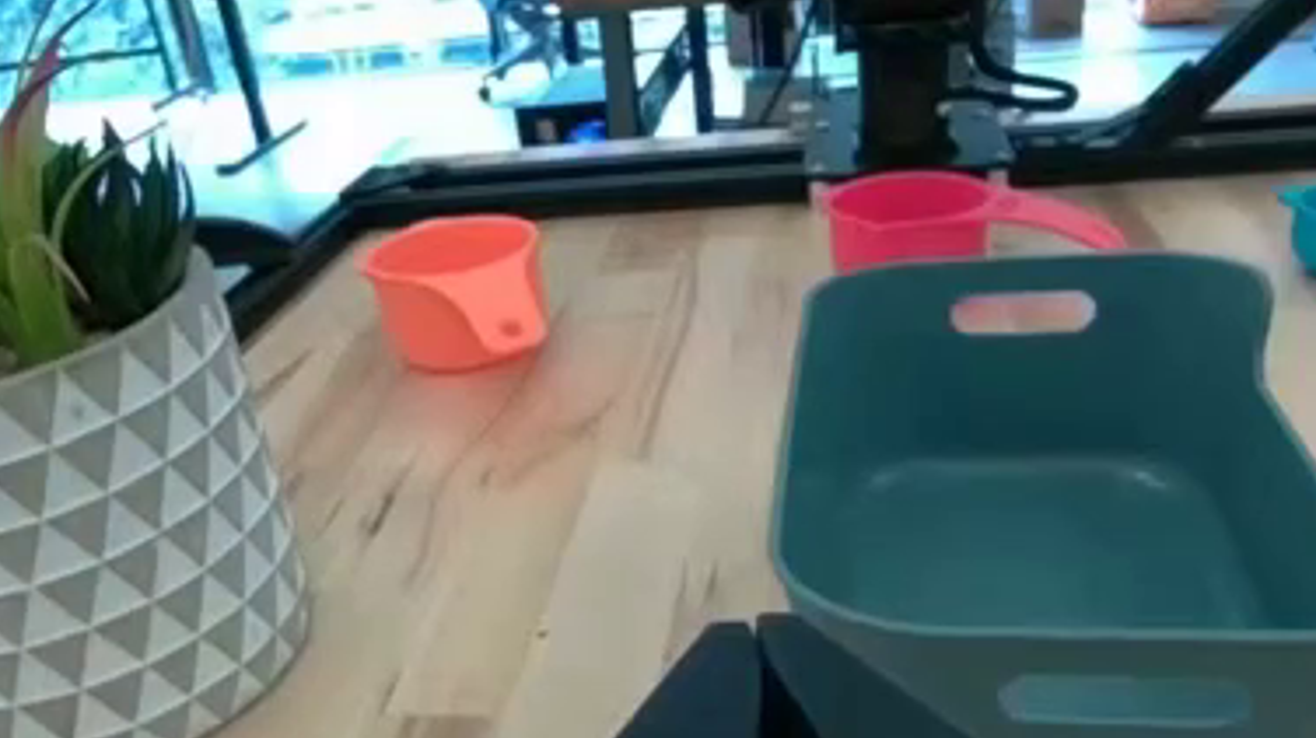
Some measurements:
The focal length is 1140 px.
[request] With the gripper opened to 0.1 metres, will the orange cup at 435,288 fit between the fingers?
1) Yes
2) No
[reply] 1)
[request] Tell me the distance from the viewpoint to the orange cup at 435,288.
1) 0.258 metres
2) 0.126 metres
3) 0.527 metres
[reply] 3)
